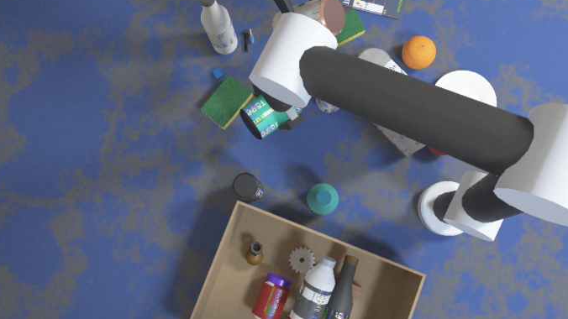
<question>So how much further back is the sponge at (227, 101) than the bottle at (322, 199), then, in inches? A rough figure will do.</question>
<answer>6 inches</answer>
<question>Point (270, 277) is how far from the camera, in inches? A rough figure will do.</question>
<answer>38 inches</answer>
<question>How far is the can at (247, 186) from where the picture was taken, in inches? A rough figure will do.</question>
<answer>36 inches</answer>
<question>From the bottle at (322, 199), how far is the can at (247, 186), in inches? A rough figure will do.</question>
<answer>6 inches</answer>
